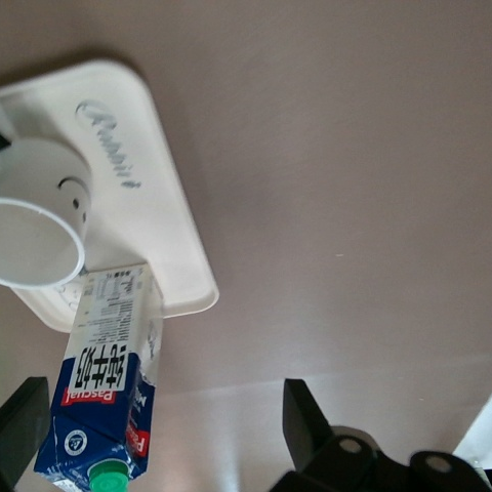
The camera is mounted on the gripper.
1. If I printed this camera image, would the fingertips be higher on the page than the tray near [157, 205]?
no
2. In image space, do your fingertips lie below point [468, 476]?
no
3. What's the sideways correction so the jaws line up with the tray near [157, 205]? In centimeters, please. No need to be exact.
left: 2 centimeters
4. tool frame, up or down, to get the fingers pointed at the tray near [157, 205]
up
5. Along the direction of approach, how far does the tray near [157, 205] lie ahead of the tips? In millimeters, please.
approximately 216 millimeters
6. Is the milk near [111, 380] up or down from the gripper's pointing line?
down
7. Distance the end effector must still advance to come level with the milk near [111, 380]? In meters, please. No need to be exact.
approximately 0.17 meters
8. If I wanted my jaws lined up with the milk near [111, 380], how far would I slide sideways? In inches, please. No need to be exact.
left: 2 inches
